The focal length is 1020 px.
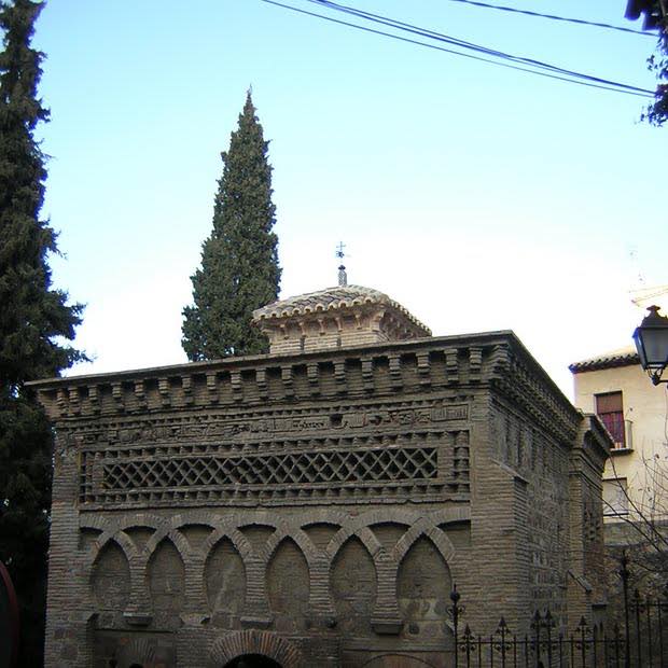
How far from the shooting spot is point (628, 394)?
2966cm

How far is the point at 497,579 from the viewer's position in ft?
38.6

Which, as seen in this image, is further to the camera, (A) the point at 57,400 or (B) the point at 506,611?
(A) the point at 57,400

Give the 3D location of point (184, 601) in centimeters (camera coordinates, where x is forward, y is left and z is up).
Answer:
(1331, 195, -350)

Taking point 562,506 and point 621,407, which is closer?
point 562,506

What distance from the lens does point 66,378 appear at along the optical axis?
14.4 meters

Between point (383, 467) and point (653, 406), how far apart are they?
1872 centimetres

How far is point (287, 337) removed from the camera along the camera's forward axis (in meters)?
18.0

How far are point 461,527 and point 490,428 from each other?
1.23 meters

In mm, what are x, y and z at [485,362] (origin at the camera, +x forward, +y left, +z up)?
(12219, -1818, -343)

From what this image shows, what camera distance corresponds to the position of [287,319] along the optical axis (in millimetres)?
17797

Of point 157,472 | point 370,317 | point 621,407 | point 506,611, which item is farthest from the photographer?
point 621,407

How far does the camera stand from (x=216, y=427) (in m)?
13.7

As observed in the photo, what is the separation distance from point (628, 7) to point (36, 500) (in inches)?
525

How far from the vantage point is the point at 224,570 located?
13.3m

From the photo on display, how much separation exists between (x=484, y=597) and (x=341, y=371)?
3.23 meters

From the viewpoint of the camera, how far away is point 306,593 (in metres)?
12.7

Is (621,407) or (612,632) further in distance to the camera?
(621,407)

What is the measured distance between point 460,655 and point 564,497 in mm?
5375

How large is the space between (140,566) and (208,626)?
131cm

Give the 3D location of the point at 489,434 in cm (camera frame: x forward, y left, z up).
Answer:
(1215, -186, -120)

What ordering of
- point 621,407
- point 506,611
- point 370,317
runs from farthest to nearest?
point 621,407 > point 370,317 > point 506,611

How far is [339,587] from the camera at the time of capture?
12523mm
